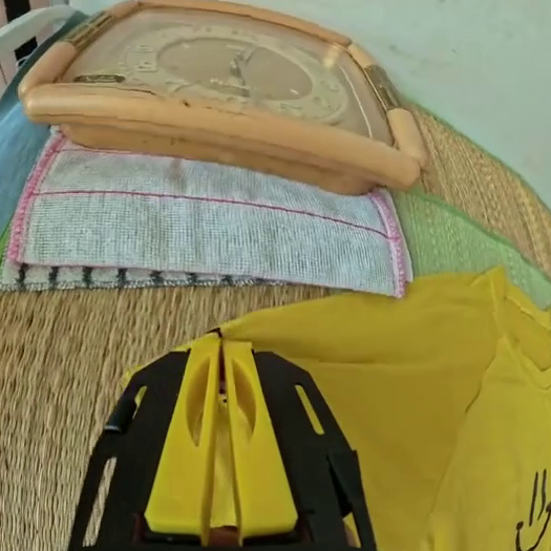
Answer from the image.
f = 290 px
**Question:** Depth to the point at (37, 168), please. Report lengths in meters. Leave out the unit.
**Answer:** 0.227

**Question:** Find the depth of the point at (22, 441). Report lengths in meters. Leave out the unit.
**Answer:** 0.139

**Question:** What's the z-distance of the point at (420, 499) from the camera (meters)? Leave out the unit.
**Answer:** 0.221

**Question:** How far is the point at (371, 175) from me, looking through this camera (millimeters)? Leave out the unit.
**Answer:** 284

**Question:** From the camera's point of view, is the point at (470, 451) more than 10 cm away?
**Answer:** yes

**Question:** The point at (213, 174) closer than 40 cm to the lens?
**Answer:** yes

